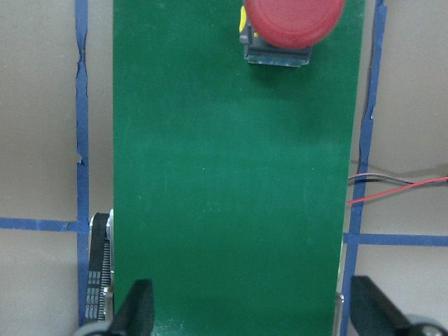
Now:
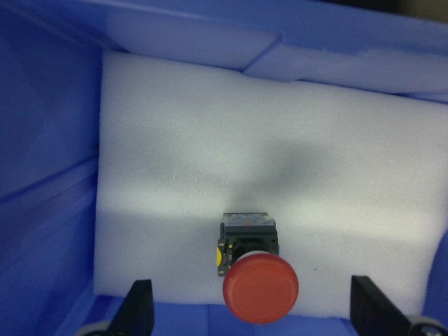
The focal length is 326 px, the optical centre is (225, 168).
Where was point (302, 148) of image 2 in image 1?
out of view
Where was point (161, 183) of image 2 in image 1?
out of view
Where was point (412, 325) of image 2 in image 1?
on the gripper
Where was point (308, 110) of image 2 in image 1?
out of view
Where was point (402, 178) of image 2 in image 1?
out of view
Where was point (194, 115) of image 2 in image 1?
out of view
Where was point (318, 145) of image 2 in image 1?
out of view
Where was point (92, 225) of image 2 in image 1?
out of view
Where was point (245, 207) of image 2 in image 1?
out of view
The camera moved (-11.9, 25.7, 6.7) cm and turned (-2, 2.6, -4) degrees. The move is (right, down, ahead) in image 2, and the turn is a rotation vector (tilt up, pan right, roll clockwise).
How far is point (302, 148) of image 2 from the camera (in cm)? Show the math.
Match in image 1: out of view, so can't triangulate
Estimated depth ≈ 22.7 cm
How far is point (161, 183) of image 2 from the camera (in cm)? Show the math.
Match in image 1: out of view, so can't triangulate
Estimated depth ≈ 22.6 cm
